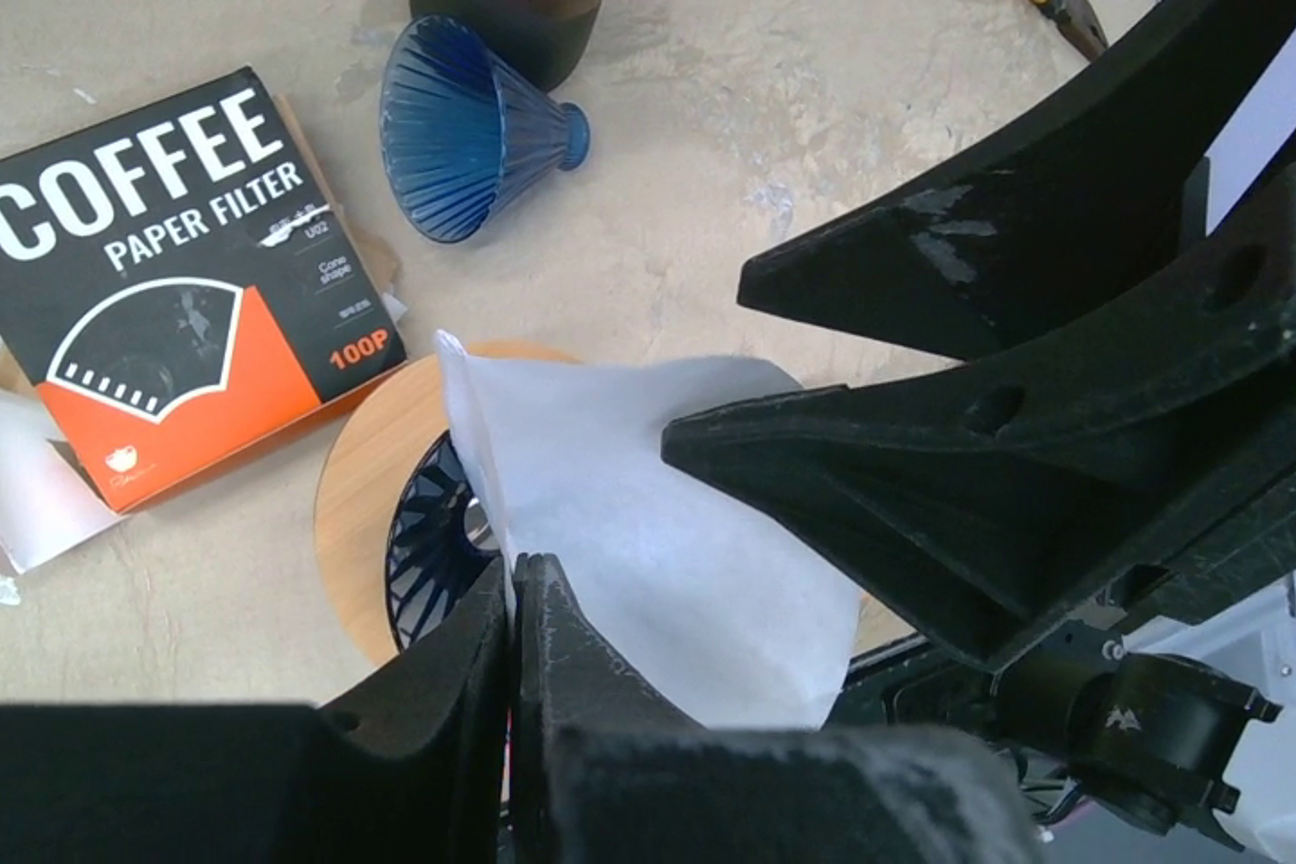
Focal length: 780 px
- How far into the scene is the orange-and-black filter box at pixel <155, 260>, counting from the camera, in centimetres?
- Maybe 29.8 cm.
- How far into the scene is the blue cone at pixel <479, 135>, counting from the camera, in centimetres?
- Maybe 37.9 cm.
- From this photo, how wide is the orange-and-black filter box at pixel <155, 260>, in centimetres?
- 13.0 cm, roughly.
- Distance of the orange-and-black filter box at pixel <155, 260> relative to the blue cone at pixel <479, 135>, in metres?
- Roughly 0.163 m.
